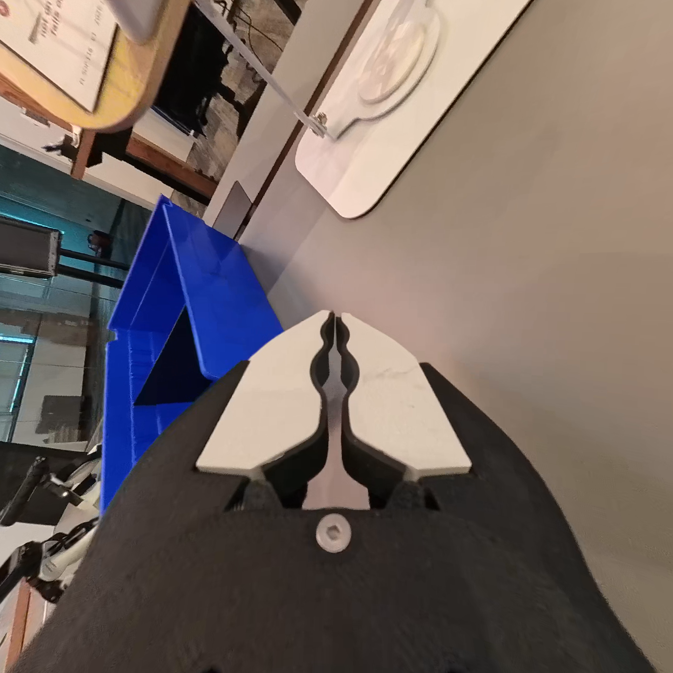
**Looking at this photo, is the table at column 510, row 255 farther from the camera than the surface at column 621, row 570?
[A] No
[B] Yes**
B

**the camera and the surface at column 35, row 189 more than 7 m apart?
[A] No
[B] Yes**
A

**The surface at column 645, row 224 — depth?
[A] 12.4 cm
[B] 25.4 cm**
A

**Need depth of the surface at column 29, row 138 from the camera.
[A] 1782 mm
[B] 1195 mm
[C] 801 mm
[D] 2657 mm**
D

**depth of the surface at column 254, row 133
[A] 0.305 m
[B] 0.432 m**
B

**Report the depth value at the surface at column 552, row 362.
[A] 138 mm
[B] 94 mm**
A

